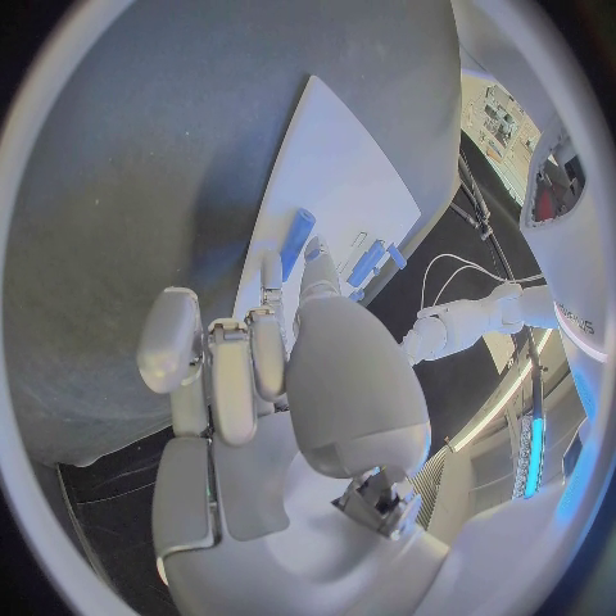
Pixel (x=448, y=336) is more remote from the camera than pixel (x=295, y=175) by 25.3 centimetres.
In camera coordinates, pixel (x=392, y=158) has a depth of 12.7 centimetres.
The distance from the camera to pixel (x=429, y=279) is 68.0 centimetres.
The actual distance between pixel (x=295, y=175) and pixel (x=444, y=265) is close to 84.5 centimetres.
